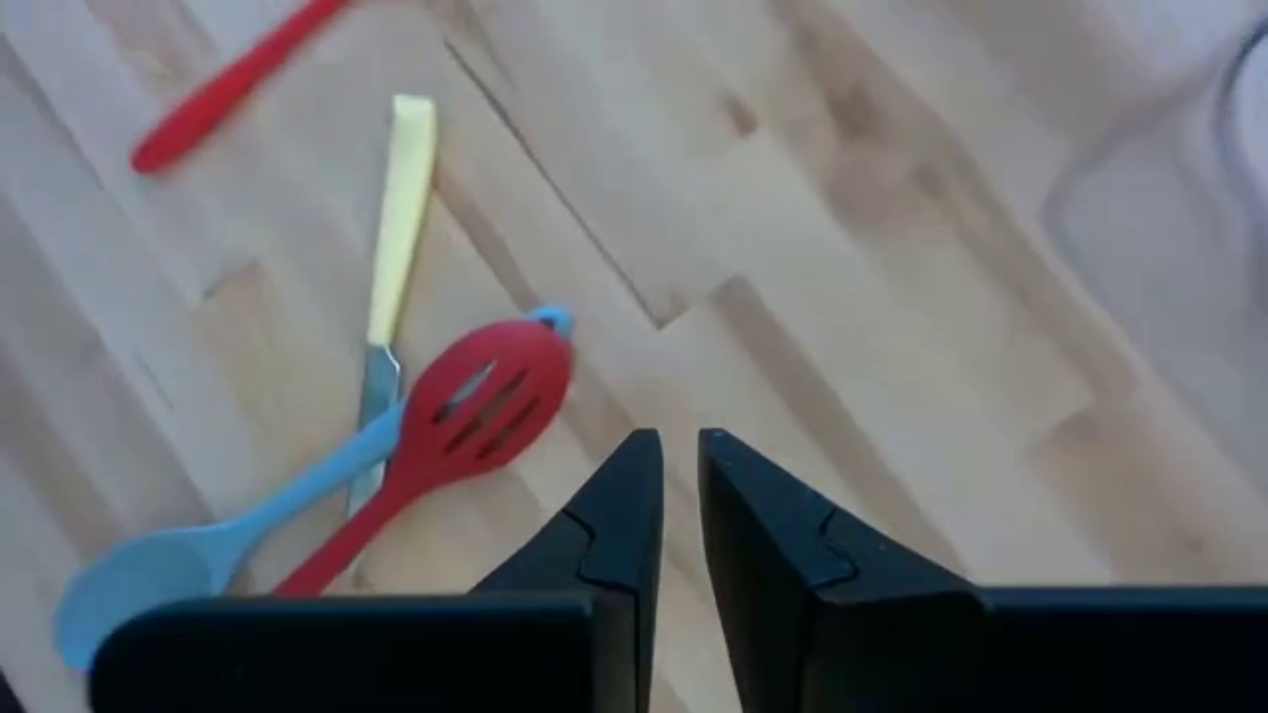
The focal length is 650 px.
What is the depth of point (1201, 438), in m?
0.251
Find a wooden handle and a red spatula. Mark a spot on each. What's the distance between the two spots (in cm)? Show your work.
Wooden handle: at (411, 151), depth ≈ 28.3 cm
Red spatula: at (472, 428), depth ≈ 26.8 cm
Difference in the image plane ≈ 12.3 cm
Depth difference = 28.3 − 26.8 = 1.5 cm
Total distance = √(difference in the image plane² + depth difference²) = √(12.3² + 1.5²) = 12.4 cm
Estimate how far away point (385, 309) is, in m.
0.287
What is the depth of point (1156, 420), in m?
0.254
